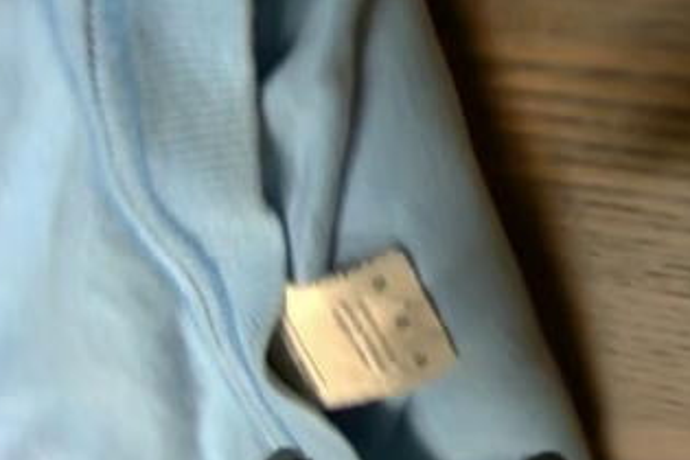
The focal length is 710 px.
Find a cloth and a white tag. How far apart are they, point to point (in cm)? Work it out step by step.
Cloth: pixel (93, 110), depth ≈ 11.8 cm
White tag: pixel (364, 329), depth ≈ 13.0 cm
Offset in the image plane ≈ 5.9 cm
Depth offset = 13.0 - 11.8 = 1.2 cm
Straight-line distance = sqrt(offset in the image plane^2 + depth offset^2) = sqrt(5.9^2 + 1.2^2) = 6.0 cm
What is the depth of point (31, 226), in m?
0.145
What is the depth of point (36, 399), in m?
0.169
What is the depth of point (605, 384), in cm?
14.4
